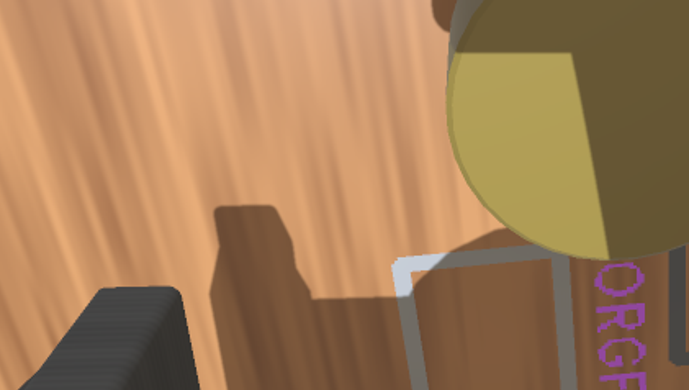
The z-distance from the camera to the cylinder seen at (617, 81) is 0.098 metres.
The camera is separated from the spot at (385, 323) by 0.152 metres.
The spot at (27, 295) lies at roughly 0.158 metres from the camera.
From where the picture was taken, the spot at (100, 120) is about 0.140 metres away.
